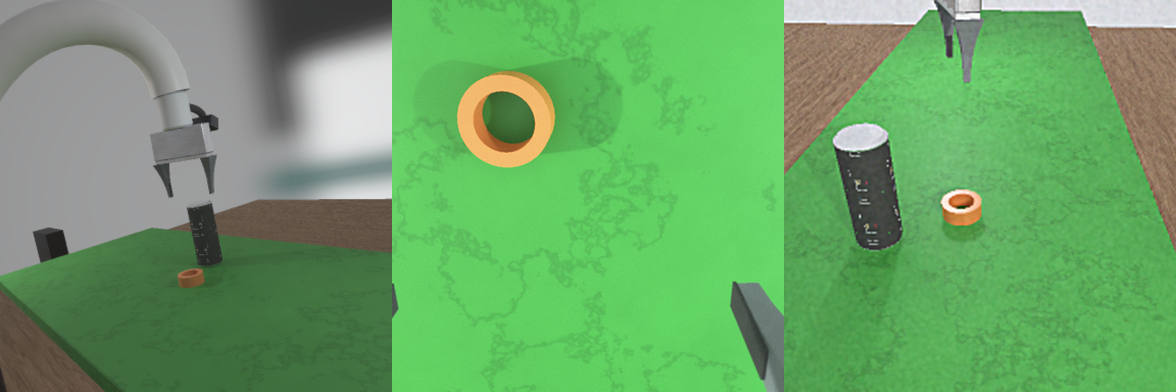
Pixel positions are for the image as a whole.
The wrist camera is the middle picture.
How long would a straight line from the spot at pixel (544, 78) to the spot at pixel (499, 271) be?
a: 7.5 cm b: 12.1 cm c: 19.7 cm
b
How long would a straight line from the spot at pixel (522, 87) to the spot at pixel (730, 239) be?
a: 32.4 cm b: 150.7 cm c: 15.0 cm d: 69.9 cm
c
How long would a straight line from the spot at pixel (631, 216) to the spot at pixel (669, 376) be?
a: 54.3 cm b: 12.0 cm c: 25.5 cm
b
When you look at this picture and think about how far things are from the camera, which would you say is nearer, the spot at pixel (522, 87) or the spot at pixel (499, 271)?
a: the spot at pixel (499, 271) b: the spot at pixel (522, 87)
b
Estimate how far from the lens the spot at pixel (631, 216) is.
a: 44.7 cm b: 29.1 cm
b
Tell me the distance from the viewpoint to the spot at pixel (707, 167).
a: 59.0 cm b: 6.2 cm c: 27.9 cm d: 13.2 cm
c
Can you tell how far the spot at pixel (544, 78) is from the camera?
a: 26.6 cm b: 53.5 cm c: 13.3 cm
a
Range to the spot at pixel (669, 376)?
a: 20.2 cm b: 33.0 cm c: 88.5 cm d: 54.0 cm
b
